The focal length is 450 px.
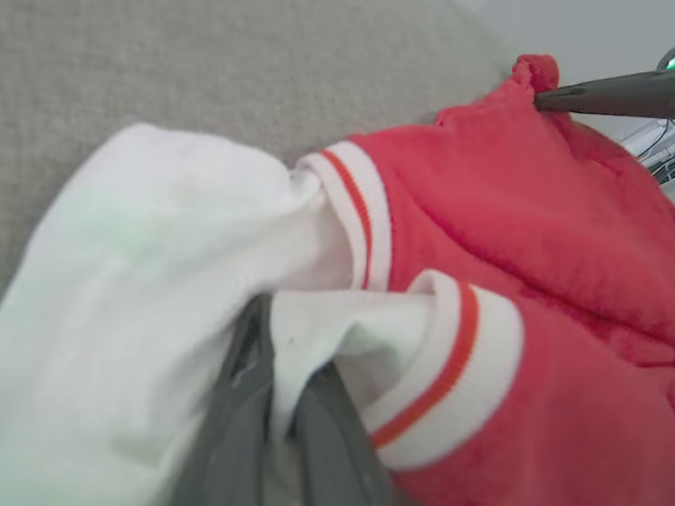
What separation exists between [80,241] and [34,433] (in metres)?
0.032

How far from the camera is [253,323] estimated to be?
0.087 m

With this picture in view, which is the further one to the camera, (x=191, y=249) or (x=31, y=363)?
(x=191, y=249)

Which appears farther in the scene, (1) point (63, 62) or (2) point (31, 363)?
(1) point (63, 62)

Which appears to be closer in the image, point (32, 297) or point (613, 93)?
point (32, 297)

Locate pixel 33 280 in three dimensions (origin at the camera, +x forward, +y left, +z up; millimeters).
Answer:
(69, 51, -5)

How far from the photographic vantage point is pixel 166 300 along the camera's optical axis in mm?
82

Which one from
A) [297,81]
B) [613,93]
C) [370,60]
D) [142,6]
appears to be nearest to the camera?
[142,6]

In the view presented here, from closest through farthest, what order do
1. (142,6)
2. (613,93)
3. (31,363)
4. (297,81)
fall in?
(31,363) → (142,6) → (297,81) → (613,93)

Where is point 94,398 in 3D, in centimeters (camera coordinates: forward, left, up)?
(6.9, 4.0, -2.4)

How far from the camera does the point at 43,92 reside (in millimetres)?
84

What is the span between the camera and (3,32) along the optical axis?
84 mm

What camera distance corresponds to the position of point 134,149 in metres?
0.085

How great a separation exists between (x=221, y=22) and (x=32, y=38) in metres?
0.057

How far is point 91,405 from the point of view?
0.068 meters

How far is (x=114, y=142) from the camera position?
8.4 centimetres

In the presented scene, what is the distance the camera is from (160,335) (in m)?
0.078

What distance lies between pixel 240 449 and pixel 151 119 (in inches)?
2.97

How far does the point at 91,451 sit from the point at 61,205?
0.139 ft

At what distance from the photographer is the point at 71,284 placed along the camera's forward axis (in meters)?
0.072

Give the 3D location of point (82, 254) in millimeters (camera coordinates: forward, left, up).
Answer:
(75, 46, 0)
